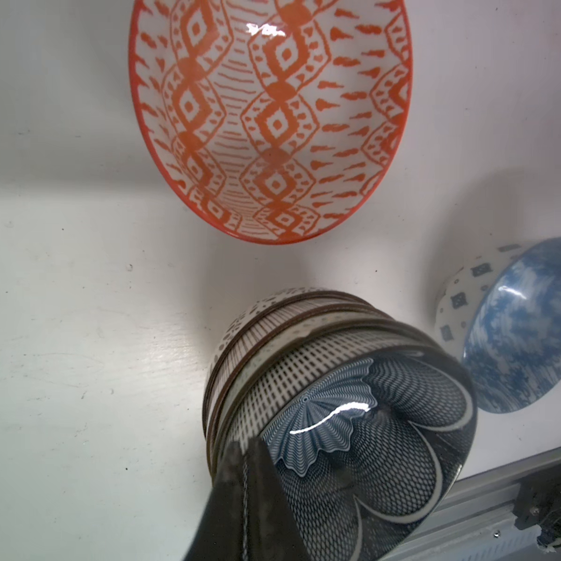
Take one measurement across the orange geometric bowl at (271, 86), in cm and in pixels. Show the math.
True size ≈ 11.3 cm
Edges: (138, 122), (405, 122)
Size in the image = 405 - 138 = 267 px
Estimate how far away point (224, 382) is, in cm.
12.8
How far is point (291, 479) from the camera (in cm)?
15.7
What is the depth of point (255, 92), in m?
0.165
